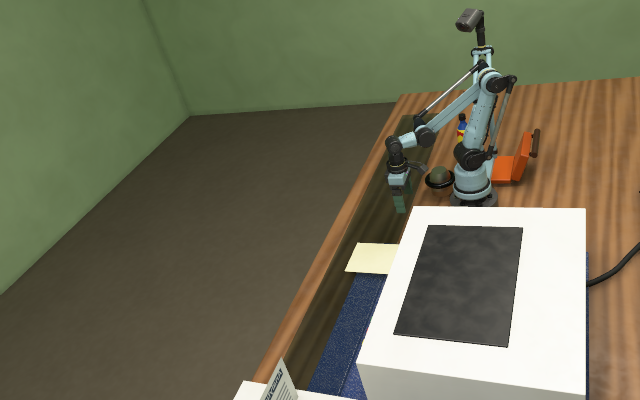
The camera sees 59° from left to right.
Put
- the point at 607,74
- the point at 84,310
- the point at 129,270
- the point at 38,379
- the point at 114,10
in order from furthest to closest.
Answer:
the point at 114,10, the point at 607,74, the point at 129,270, the point at 84,310, the point at 38,379

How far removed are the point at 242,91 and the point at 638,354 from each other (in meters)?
4.085

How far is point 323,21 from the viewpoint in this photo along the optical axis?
4259 mm

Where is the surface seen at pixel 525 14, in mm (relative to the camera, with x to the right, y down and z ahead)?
(1363, -1230, 3727)

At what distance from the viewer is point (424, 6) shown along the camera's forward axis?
3.927 m

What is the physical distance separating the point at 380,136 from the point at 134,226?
83.60 inches

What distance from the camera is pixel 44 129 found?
3875 millimetres

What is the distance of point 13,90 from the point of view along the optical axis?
3.661 metres

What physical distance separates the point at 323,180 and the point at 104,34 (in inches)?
83.93

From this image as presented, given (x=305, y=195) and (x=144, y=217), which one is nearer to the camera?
(x=305, y=195)

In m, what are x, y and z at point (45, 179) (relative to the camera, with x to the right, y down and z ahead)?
(-1.897, -0.142, 3.885)

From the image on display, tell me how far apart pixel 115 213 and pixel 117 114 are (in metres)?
0.876

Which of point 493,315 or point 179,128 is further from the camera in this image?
point 179,128

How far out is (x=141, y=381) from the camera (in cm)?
267.7

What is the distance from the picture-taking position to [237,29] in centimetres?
456.2

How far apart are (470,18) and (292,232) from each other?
70.77 inches

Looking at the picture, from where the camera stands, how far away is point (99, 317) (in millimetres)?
3155

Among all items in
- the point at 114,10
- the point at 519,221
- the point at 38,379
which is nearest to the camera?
the point at 519,221

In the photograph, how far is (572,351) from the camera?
3.542ft

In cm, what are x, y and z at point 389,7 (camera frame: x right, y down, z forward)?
(49.7, -137.6, 401.7)

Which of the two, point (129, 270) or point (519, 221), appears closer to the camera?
point (519, 221)

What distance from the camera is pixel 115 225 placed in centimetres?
395.8

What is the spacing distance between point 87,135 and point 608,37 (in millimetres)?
3698
